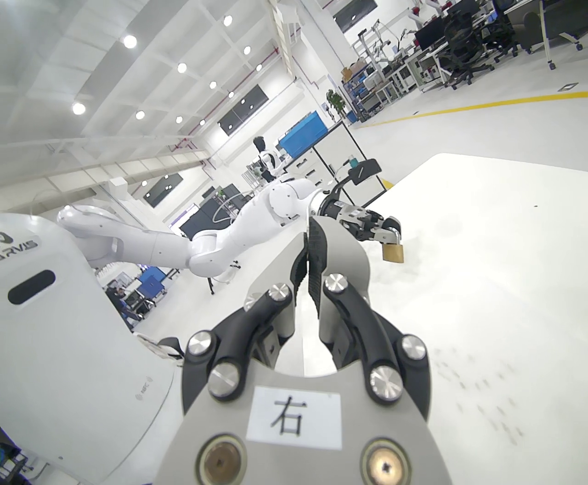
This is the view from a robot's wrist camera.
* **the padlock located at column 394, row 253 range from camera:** 18.1in
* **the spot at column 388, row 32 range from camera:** 204.2in
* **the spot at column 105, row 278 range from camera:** 190.2in
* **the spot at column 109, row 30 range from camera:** 97.0in
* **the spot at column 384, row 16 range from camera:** 202.4in
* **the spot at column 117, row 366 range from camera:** 13.1in
